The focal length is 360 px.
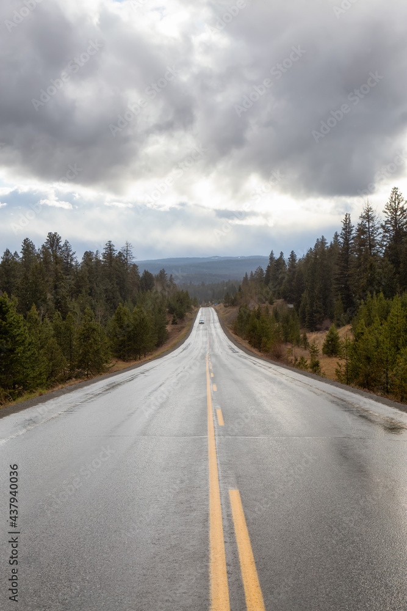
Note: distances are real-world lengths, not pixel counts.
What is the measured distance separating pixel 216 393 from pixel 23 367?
11.9 metres

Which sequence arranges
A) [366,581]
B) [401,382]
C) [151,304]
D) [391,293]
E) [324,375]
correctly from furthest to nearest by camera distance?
[151,304] > [391,293] > [324,375] > [401,382] > [366,581]

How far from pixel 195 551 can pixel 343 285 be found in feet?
220

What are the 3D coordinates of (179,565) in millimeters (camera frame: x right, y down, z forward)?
(-194, 2115, 2949)

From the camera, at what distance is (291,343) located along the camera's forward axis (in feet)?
202

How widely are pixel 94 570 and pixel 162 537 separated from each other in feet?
2.23

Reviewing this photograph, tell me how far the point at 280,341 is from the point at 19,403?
3944 cm

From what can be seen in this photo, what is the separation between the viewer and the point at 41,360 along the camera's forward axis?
24.6m

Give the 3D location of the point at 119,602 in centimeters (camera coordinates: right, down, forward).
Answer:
(-58, 207, 253)

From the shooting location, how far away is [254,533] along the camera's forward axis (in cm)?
342

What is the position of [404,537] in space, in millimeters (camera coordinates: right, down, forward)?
(1839, 2115, 3307)

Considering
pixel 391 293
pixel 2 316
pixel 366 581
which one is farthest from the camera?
pixel 391 293

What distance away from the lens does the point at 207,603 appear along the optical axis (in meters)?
2.49

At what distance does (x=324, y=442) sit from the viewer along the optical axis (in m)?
6.40

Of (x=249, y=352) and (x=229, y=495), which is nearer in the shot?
(x=229, y=495)

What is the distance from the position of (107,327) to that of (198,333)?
16921mm

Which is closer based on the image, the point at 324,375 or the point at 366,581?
the point at 366,581

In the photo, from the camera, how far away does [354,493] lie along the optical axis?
425 centimetres

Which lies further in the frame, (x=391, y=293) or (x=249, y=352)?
(x=391, y=293)

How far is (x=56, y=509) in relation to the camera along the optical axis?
13.0ft

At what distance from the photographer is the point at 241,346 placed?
4794cm

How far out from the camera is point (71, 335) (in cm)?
3650

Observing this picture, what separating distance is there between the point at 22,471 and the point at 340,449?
192 inches
